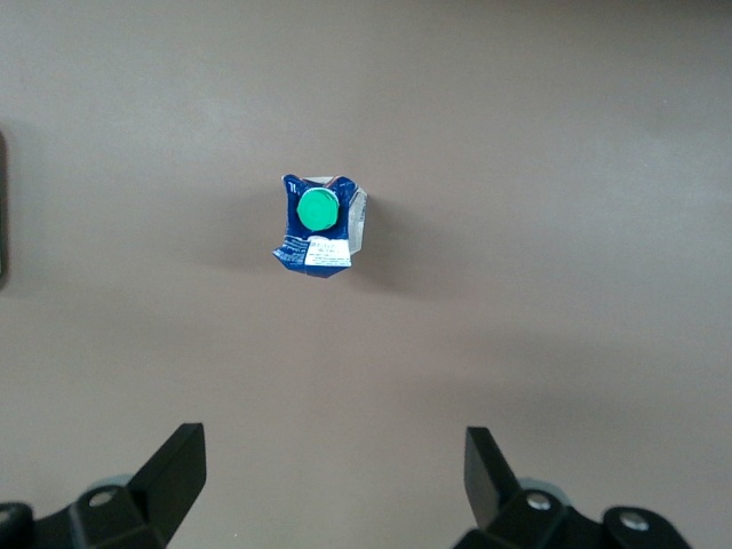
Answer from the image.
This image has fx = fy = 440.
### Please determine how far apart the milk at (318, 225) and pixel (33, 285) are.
The Euclidean distance from the milk at (318, 225) to pixel (33, 285) measures 17.6 in.

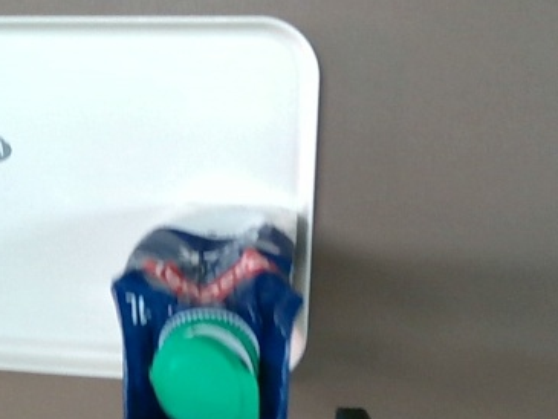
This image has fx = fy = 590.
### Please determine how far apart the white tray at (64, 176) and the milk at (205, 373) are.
The Euclidean distance from the white tray at (64, 176) to the milk at (205, 373) measures 8.2 in.

